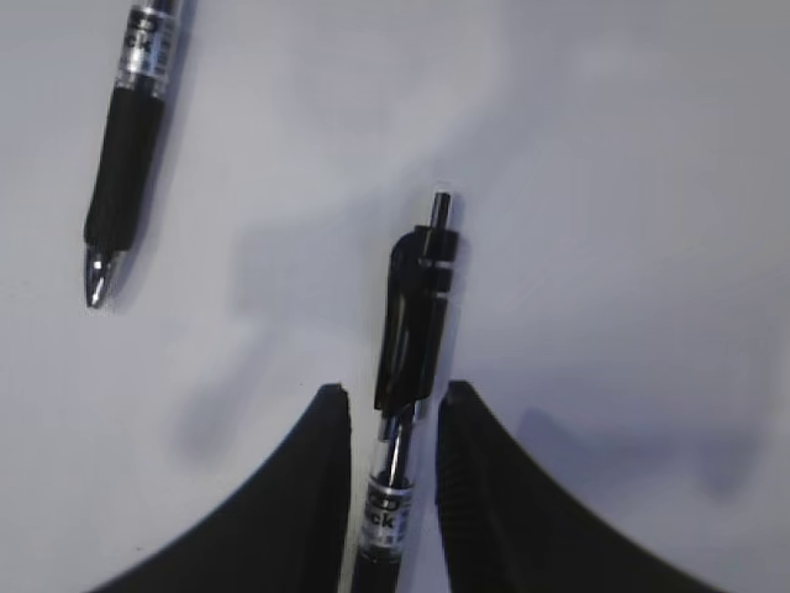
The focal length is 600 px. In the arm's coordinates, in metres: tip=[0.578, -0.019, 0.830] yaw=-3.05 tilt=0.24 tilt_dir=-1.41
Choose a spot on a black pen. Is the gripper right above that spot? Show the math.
Black pen: pixel (412, 321)
Going straight down, the gripper lands at: (391, 350)
Gap right in the image ≈ 0.006 m
Gap up in the image ≈ 0.008 m
Image right, in the arm's axes = (cos(yaw), sin(yaw)) = (cos(-3.05), sin(-3.05)) = (-0.996, -0.091)
Image up, in the arm's axes = (-sin(yaw), cos(yaw)) = (0.091, -0.996)
Move = gap right · image right + gap up · image up = 0.006 · (-0.996, -0.091) + 0.008 · (0.091, -0.996) = (-0.005, -0.009) m
Goal = tip + move = (0.578, -0.019) + (-0.005, -0.009) = (0.573, -0.028) m
Length of the move = √((-0.005)² + (-0.009)²) = 0.010 m
Lined up (within 0.02 m)? 0.010 < 0.02, so yes
